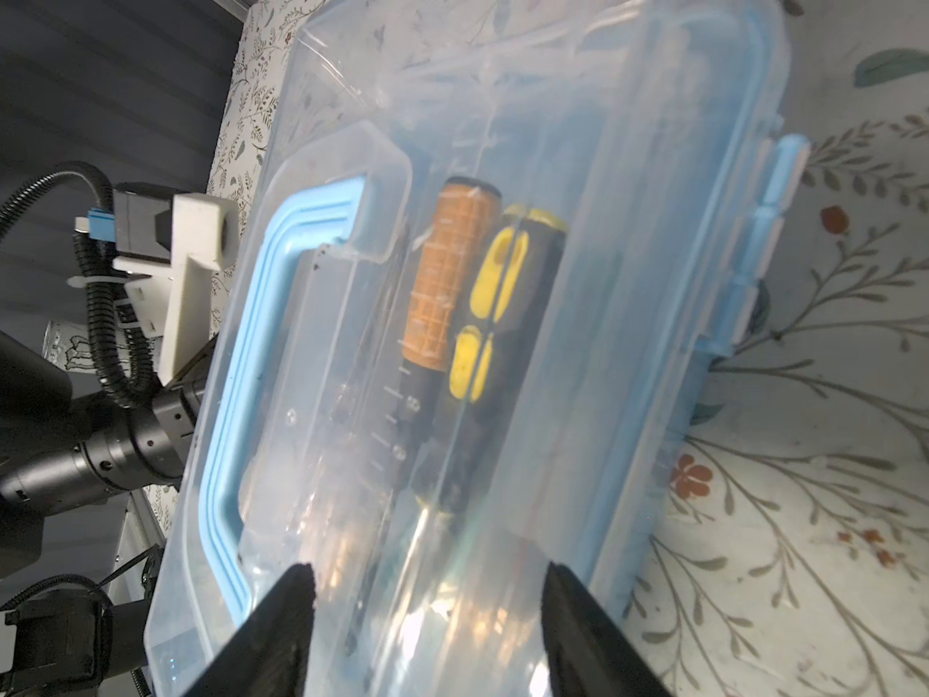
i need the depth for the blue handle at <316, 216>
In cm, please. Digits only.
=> 14.7
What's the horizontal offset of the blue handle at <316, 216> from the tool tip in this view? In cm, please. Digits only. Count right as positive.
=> -4.0
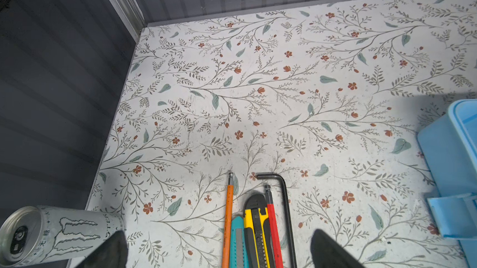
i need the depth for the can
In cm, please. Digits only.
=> 19.9
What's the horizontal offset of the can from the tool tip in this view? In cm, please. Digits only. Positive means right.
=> -18.3
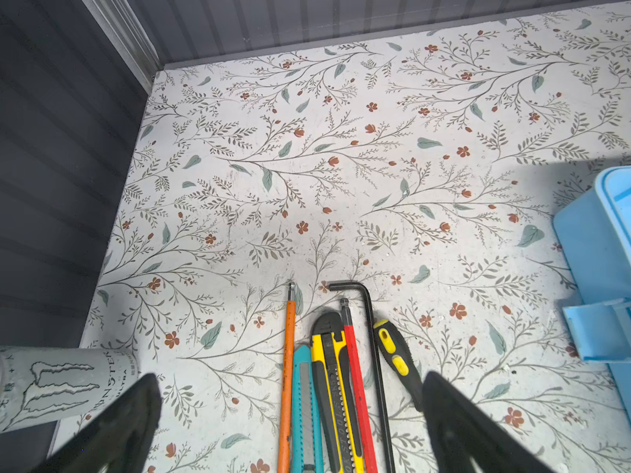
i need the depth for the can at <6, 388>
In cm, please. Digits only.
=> 18.6
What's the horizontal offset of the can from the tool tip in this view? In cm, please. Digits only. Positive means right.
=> -19.7
